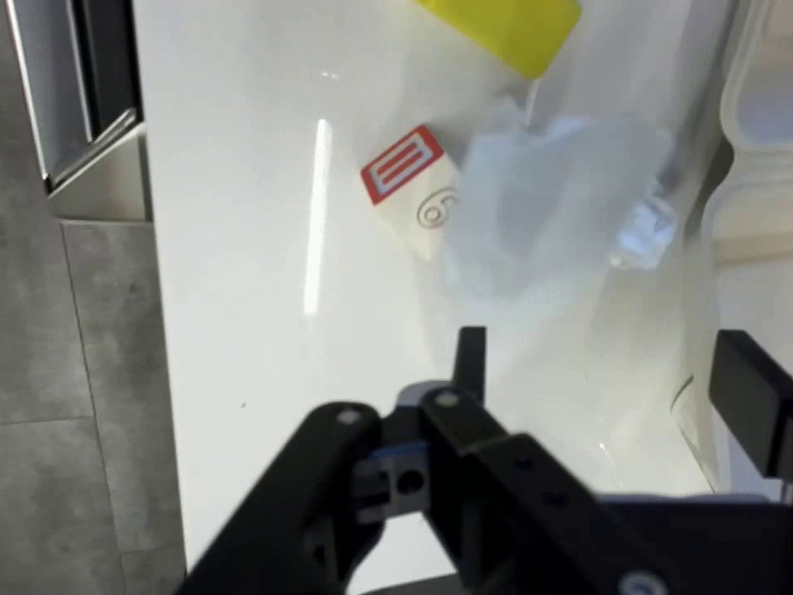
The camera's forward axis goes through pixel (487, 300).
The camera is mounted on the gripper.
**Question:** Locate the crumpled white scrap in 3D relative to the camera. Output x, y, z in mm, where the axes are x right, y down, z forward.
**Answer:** (74, -31, 278)

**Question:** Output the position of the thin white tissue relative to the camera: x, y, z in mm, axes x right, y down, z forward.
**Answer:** (19, -38, 247)

